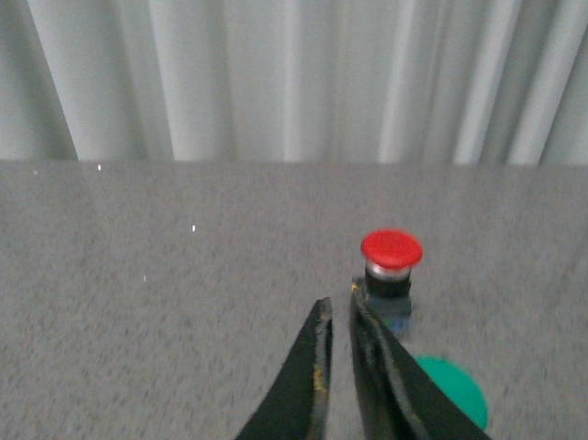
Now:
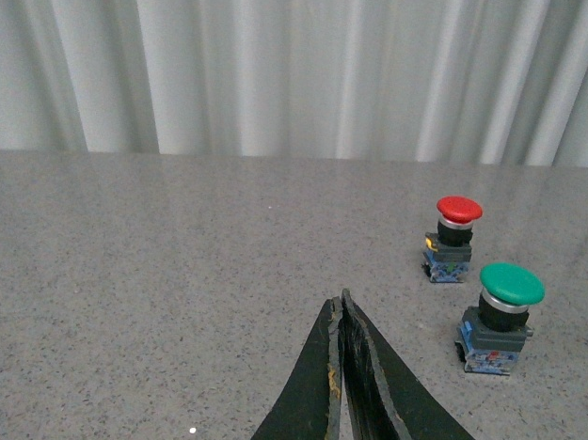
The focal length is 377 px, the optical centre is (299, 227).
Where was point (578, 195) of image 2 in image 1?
[567, 203]
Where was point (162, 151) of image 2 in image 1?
[79, 158]
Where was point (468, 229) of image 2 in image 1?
[403, 281]
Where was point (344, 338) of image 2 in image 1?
on the gripper
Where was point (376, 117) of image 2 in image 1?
[328, 112]
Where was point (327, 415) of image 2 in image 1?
on the gripper
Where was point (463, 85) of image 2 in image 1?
[430, 71]
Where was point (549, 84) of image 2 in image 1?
[533, 68]
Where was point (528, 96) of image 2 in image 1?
[508, 83]
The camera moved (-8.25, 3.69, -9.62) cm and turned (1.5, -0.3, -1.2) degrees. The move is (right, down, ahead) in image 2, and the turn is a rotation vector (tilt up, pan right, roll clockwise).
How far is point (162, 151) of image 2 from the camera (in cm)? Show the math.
In image 1: (79, 158)
Lens distortion: small
Without the rotation = (79, 158) rotated by (-1.5, 0.3, 1.2) degrees = (84, 164)
Parallax in x = 84 - 162 = -78 px
Pixels from centre = 84 - 299 = -215 px
Depth = (focal length * move right - pixels from centre * move ahead) / parallax = (377 * (-8.25) - (-215) * (-9.62)) / (-78) = (-3110.25 - 2068.3) / (-78) = -5178.55 / (-78) = 66.4 cm
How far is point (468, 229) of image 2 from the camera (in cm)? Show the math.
In image 1: (403, 281)
Lens distortion: small
Without the rotation = (403, 281) rotated by (-1.5, 0.3, 1.2) degrees = (404, 293)
Parallax in x = 404 - 468 = -64 px
Pixels from centre = 404 - 299 = 105 px
Depth = (focal length * move right - pixels from centre * move ahead) / parallax = (377 * (-8.25) - 105 * (-9.62)) / (-64) = (-3110.25 - (-1010.1)) / (-64) = -2100.15 / (-64) = 32.8 cm
